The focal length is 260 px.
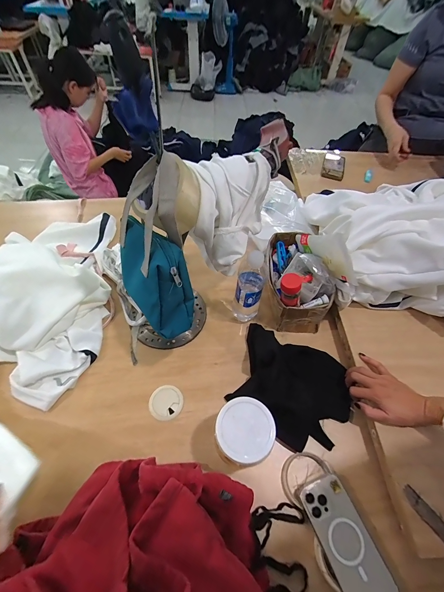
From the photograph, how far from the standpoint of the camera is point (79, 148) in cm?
133.9

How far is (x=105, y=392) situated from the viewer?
52.9cm

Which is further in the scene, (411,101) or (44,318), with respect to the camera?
(411,101)

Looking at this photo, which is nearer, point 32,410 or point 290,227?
point 32,410

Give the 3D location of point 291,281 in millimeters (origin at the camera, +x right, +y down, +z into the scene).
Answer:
(142, -30, 526)

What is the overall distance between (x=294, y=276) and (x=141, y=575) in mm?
491

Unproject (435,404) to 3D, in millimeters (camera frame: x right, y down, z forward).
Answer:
(366, 186, 443)

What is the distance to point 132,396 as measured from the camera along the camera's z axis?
52.9 centimetres

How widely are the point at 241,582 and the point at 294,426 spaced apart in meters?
0.25

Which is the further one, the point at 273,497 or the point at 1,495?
the point at 273,497

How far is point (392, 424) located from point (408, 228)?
397mm

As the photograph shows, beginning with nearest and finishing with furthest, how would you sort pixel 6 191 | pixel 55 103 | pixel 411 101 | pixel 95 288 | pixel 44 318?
pixel 44 318 → pixel 95 288 → pixel 411 101 → pixel 55 103 → pixel 6 191

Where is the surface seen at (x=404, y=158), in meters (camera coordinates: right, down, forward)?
(0.684, -0.515, 0.967)

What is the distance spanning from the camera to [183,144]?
1975mm

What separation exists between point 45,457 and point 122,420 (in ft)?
0.45

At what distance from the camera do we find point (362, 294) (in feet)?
1.94

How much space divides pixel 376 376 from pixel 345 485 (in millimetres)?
203

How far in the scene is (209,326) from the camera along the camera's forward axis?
633 millimetres

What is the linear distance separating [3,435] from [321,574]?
19.90 inches

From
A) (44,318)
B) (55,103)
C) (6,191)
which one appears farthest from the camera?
(6,191)

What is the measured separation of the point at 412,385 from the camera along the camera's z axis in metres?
0.52

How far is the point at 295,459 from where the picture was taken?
48.0 centimetres

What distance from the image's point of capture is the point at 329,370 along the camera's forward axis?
0.58 metres
